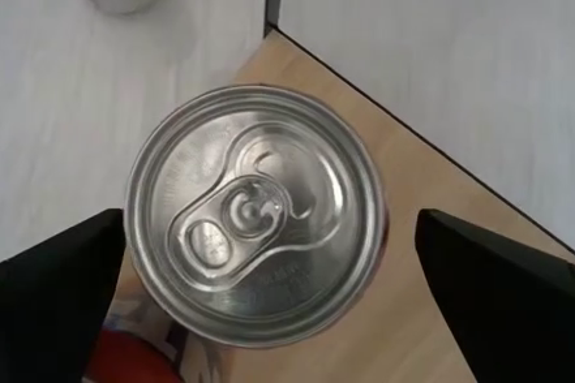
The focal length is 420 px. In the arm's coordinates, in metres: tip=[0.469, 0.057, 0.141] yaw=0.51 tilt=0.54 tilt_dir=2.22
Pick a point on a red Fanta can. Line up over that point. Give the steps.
Red Fanta can: pixel (250, 214)
Going straight down, the gripper lands at: (267, 226)
Offset right in the image ~ -0.003 m
Offset up in the image ~ 0.003 m
Image right, in the arm's axes = (cos(yaw), sin(yaw)) = (cos(0.51), sin(0.51)) = (0.873, 0.488)
Image up, in the arm's axes = (-sin(yaw), cos(yaw)) = (-0.488, 0.873)
Move = offset right * image right + offset up * image up = -0.003 * (0.873, 0.488) + 0.003 * (-0.488, 0.873) = (-0.004, 0.001) m
New position = tip + move = (0.469, 0.057) + (-0.004, 0.001) = (0.465, 0.058) m
Distance to move = sqrt((-0.004)**2 + 0.001**2) = 0.004 m
Lined up to begin with (within 0.02 m)? 0.004 < 0.02, so yes
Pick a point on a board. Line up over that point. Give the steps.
Board: pixel (427, 180)
Going straight down, the gripper lands at: (267, 226)
Offset right in the image ~ 0.075 m
Offset up in the image ~ 0.022 m
Image right, in the arm's axes = (cos(yaw), sin(yaw)) = (cos(0.51), sin(0.51)) = (0.873, 0.488)
Image up, in the arm's axes = (-sin(yaw), cos(yaw)) = (-0.488, 0.873)
Move = offset right * image right + offset up * image up = 0.075 * (0.873, 0.488) + 0.022 * (-0.488, 0.873) = (0.055, 0.056) m
New position = tip + move = (0.469, 0.057) + (0.055, 0.056) = (0.524, 0.113) m
Distance to move = sqrt(0.055**2 + 0.056**2) = 0.078 m
Lined up to begin with (within 0.02 m)? 0.078 >= 0.02, so no
